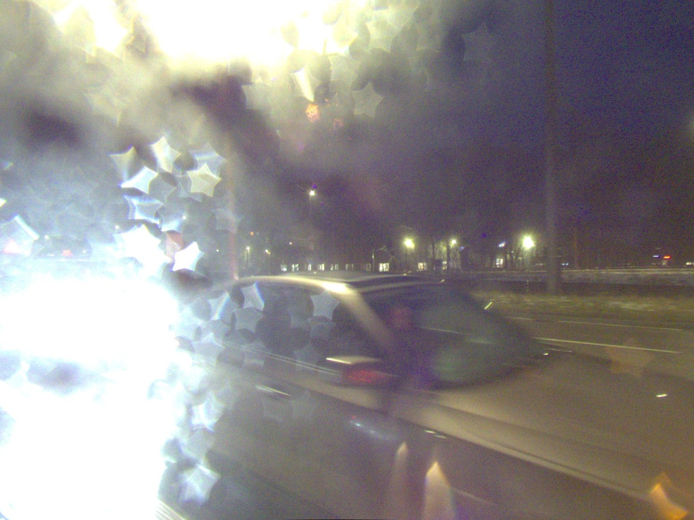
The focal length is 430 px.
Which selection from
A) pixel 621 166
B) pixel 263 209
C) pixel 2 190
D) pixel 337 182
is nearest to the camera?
pixel 2 190

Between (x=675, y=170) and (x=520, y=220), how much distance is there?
1525 centimetres

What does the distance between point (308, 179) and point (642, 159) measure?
4151 cm

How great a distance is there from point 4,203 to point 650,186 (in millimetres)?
57059

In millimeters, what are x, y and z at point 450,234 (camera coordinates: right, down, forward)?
(12505, -3050, 52854)

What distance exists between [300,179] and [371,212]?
1180 cm

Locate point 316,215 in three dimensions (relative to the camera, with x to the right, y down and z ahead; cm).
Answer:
(-483, -681, 6841)

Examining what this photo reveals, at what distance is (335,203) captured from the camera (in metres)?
62.5

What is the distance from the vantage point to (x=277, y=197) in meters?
75.8

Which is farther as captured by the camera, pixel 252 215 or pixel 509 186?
pixel 252 215

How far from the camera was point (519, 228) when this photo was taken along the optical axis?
158ft

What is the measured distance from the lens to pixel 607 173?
46.6m

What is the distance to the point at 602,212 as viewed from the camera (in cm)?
4213

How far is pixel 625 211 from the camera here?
4250 cm

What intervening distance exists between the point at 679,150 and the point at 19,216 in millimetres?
56826

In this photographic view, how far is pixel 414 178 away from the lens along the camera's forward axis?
198 ft

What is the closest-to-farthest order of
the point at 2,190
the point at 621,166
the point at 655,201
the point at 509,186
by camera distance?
the point at 2,190, the point at 621,166, the point at 655,201, the point at 509,186

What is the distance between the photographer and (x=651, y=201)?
1845 inches

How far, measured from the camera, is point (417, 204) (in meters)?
62.6

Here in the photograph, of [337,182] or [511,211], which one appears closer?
[511,211]

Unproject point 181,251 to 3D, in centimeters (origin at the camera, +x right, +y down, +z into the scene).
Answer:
(-1162, -58, 3024)

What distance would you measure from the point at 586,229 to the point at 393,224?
2534 centimetres

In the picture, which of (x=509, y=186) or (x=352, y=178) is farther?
(x=352, y=178)
